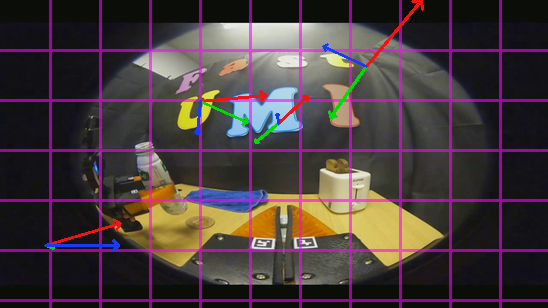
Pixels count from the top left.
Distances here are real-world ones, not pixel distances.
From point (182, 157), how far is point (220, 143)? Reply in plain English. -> Estimated: 30.9 cm.
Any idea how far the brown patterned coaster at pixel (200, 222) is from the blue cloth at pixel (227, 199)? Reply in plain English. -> About 17.2 cm apart.
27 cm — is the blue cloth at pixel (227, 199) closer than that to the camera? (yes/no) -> no
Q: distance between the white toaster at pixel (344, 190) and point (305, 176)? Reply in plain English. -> I get 26.4 cm.
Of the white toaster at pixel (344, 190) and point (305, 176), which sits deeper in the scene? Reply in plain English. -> I'd go with point (305, 176).
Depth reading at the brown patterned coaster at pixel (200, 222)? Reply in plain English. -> It's roughly 31.2 cm from the lens.
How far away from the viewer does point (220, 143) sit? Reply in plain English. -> Roughly 64.4 cm from the viewpoint.
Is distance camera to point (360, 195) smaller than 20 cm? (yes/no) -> no
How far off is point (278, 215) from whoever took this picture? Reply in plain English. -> The camera is 11.3 cm from point (278, 215).
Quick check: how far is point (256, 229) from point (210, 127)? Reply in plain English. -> 70.1 cm
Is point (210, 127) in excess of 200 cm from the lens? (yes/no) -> no
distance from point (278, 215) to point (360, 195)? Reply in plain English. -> Around 32.9 cm.
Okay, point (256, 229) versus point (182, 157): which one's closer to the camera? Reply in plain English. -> Point (256, 229), it seems.
